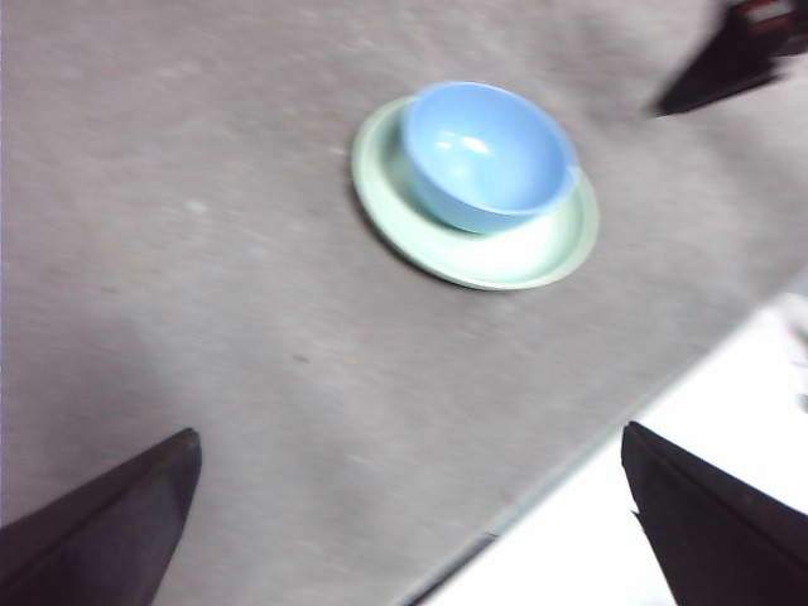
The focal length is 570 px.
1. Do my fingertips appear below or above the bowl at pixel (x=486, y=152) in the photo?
below
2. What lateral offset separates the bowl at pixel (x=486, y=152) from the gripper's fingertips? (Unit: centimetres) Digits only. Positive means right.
6.1
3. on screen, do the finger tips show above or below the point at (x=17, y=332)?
below
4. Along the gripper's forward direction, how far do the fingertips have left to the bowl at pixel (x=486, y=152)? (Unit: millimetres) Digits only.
395
